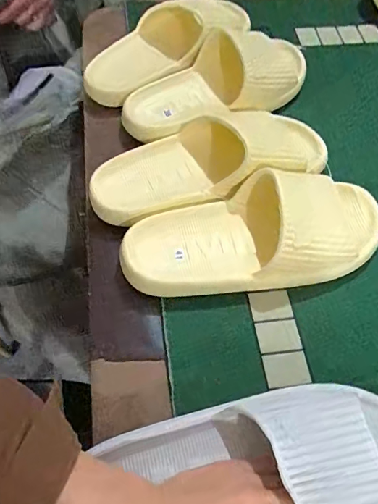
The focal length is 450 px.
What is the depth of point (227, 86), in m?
0.509
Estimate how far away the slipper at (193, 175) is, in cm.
46.7
